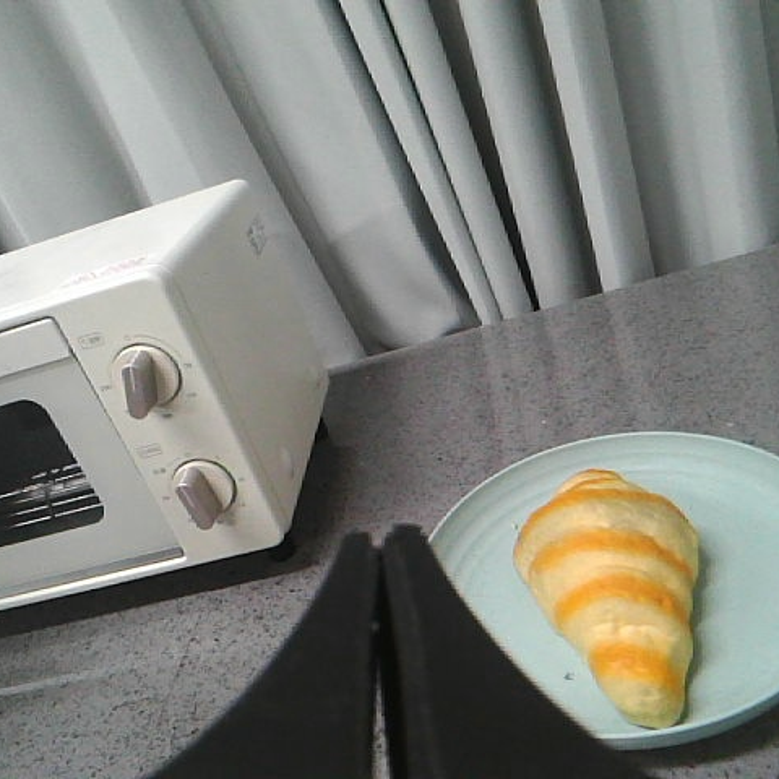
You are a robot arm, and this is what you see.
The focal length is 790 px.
Suppose the lens faces south horizontally: is the bread at pixel (606, 555) more to the east or west of the image centre?
west
To bring the bread at pixel (606, 555) to the middle of the view, should the viewport pan left or right?
right
